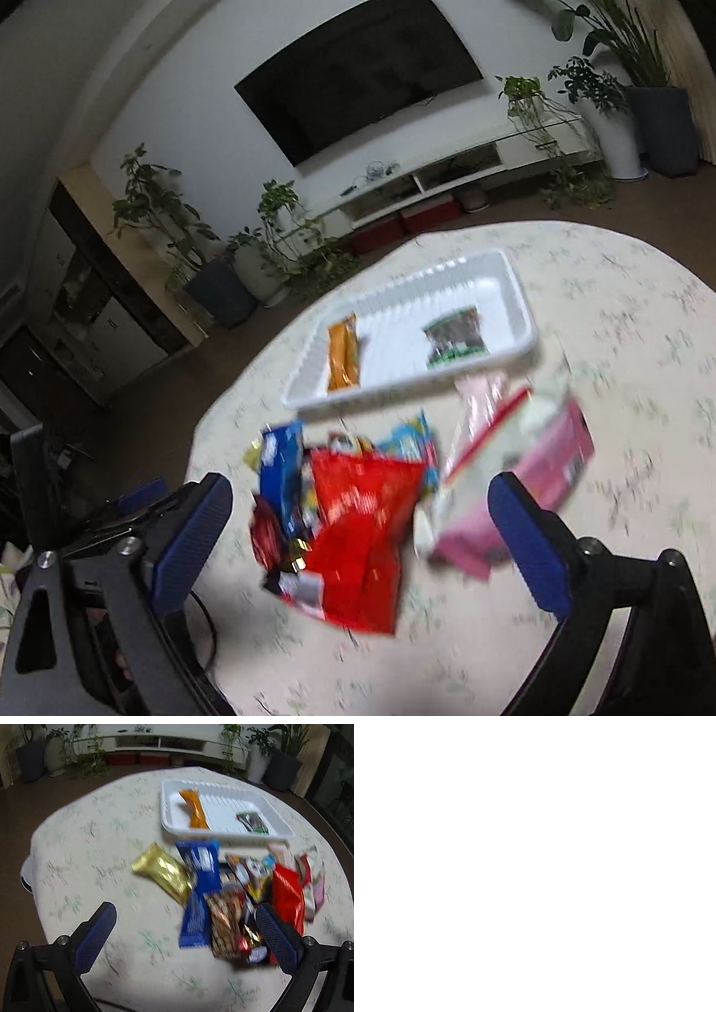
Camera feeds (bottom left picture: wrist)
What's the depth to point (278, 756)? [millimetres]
1470 millimetres
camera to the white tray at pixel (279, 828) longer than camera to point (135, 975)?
Yes
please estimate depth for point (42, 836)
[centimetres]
27.2 centimetres
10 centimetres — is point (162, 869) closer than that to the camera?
No
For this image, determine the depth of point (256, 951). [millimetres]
158 millimetres
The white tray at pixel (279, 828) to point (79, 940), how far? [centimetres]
42.8 centimetres
